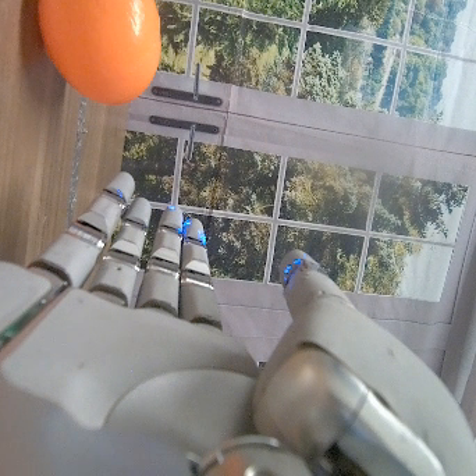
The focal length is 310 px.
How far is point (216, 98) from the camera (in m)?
0.575
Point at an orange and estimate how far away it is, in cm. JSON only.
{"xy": [98, 34], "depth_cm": 17.9}
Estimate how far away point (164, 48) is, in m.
0.556
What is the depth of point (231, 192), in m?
0.603
